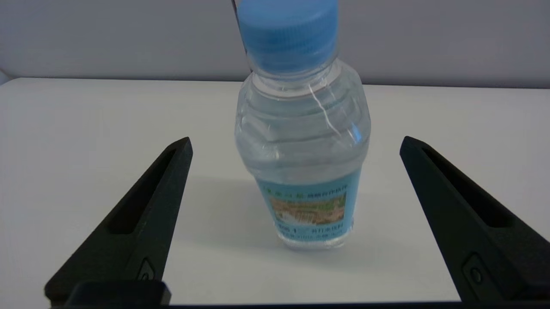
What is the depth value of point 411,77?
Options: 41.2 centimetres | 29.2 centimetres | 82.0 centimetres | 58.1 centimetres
29.2 centimetres
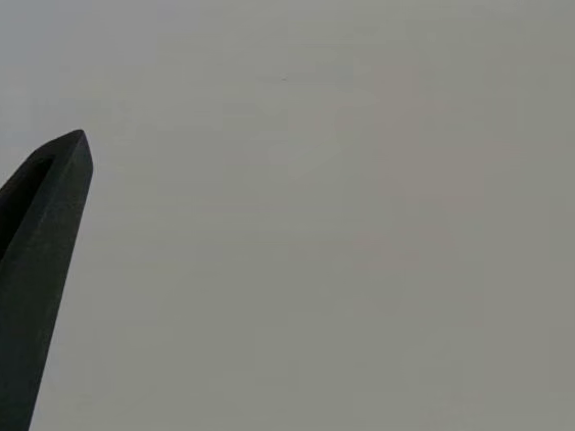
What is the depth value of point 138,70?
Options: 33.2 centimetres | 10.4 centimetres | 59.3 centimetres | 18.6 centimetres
33.2 centimetres
